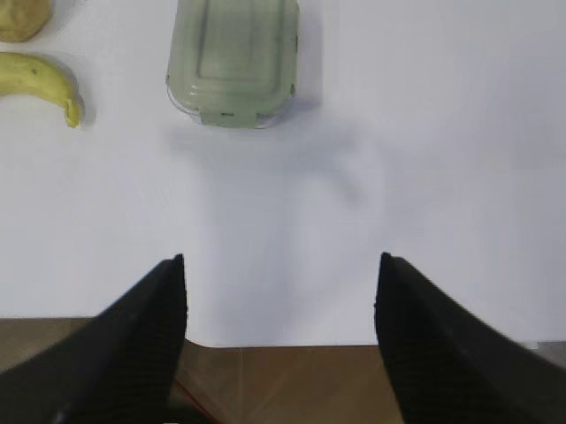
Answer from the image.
If I drag the banana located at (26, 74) straight away from the green lid, which way does it move in the image, right or left?
Answer: left
To list the pear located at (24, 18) after the green lid when naming things across the image from one edge to the other, which edge, right or left, do you begin at?
Answer: right
